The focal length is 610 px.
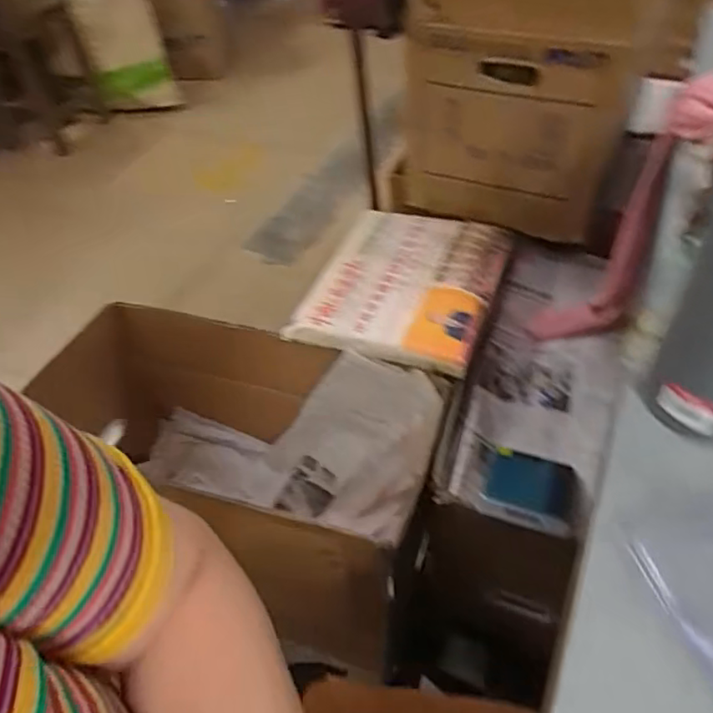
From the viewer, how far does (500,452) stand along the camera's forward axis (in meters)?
0.83

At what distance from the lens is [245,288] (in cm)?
204.8

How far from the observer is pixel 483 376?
37.90 inches

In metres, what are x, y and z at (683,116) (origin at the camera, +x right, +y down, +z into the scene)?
(0.394, -0.290, 0.738)

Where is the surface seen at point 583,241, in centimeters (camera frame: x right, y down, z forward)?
(39.8, -20.1, 107.3)

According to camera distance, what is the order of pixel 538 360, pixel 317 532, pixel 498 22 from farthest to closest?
1. pixel 538 360
2. pixel 498 22
3. pixel 317 532

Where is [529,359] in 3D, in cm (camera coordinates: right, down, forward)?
(27.8, 0.5, 98.1)

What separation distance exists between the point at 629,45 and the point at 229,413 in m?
0.92

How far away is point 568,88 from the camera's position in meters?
0.91

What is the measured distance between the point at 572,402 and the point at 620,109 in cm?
44.0

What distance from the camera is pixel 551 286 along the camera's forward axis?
3.551 ft

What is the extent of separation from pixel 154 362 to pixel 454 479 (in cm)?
66.7

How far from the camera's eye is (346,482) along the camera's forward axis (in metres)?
1.14

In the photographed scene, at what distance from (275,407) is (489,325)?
433 mm

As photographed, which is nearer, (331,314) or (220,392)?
(331,314)

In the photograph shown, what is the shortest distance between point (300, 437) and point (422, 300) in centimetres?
35.3

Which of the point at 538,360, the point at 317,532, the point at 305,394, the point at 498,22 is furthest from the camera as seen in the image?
the point at 305,394

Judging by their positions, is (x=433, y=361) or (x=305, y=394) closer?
(x=433, y=361)

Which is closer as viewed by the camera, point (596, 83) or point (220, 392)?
point (596, 83)

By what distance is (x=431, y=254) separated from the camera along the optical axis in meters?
1.04

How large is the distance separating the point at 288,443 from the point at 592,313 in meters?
0.59

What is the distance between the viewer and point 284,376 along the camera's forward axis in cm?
108.1

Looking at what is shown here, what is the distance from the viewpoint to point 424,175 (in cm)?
111.8
